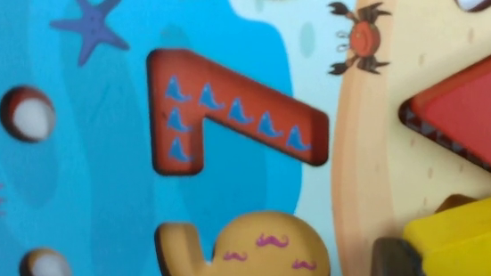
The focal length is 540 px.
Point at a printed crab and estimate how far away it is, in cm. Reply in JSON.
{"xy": [364, 38], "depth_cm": 10.5}
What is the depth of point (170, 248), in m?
0.12
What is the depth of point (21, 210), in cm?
11.6
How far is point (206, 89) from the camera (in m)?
0.11
